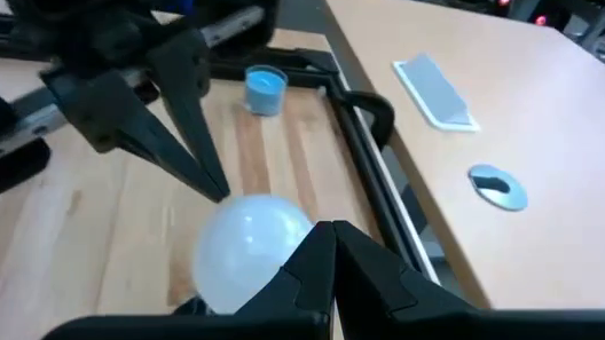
From the viewpoint of this photo, the spot at (20, 220) is 0.293 m away.
Of the pair the spot at (14, 207) and the spot at (592, 339), the one farther out is the spot at (14, 207).
Of the spot at (232, 93) and the spot at (214, 50), the lower depth value goes to the spot at (214, 50).
The spot at (14, 207) and the spot at (232, 93) are 0.265 m apart.
From the viewpoint of this photo, the spot at (358, 116) is 0.482 m away.
